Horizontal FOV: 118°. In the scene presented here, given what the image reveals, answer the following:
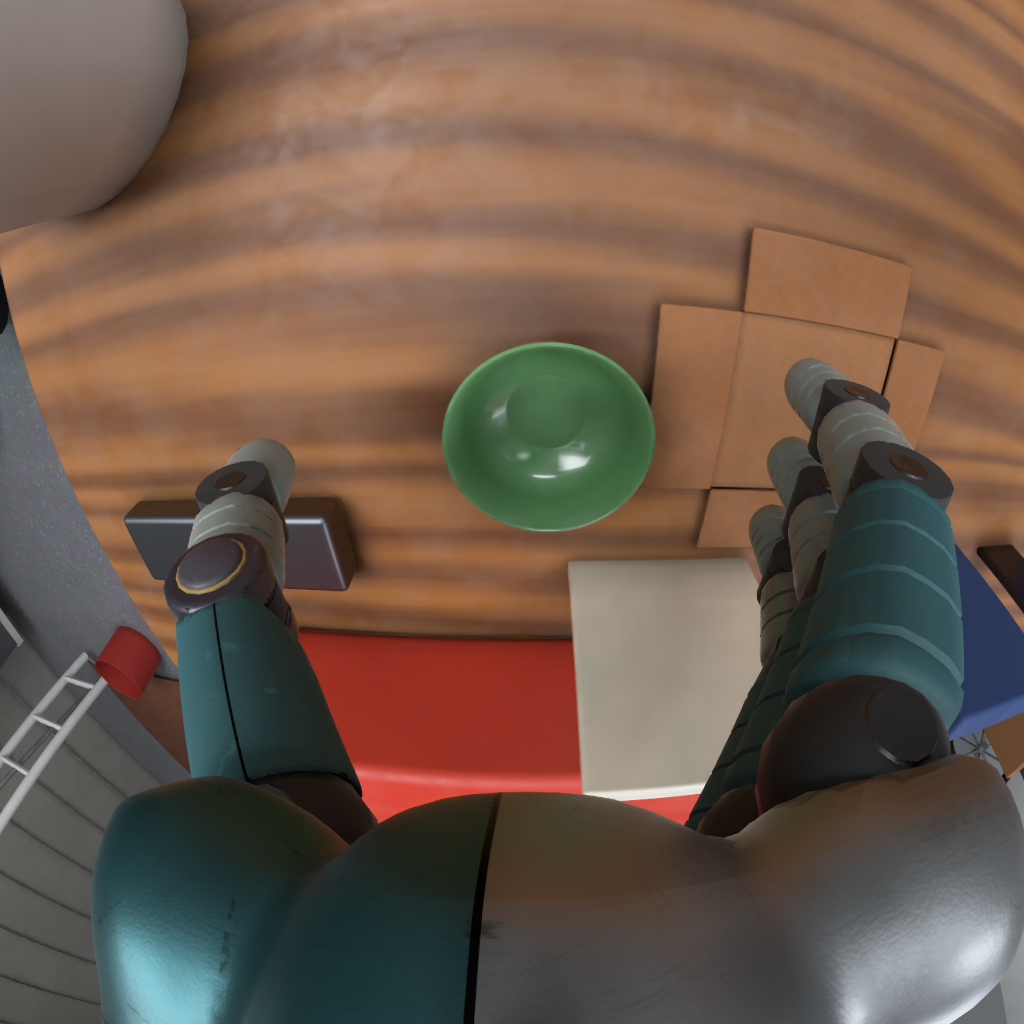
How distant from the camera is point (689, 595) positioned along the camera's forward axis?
1.054 ft

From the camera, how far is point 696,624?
11.78 inches

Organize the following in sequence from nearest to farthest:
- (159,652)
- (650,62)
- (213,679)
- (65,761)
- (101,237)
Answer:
1. (213,679)
2. (650,62)
3. (101,237)
4. (159,652)
5. (65,761)

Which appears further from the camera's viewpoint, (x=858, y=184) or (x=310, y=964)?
(x=858, y=184)

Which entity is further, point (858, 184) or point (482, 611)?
point (482, 611)

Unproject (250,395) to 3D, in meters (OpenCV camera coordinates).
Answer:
(-0.173, -0.077, 0.290)

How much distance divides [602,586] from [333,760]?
26.4cm

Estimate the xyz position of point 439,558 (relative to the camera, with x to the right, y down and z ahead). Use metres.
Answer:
(-0.054, 0.034, 0.363)

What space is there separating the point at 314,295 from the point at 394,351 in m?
0.06

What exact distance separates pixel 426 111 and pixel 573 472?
0.738ft

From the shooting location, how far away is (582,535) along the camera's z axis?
1.134 ft

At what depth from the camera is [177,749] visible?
2.53 meters

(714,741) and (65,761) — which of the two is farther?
(65,761)

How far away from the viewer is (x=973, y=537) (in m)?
0.34

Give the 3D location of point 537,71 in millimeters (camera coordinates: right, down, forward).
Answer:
(13, -222, 180)

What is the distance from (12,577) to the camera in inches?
67.17

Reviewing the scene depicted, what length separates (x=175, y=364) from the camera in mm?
275

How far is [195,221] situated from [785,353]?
14.47 inches

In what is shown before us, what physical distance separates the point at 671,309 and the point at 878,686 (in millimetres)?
240

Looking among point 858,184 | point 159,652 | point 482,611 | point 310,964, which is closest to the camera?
point 310,964

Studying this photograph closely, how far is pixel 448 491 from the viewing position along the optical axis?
328 millimetres

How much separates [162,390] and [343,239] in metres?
0.18

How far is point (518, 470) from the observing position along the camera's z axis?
0.984 ft
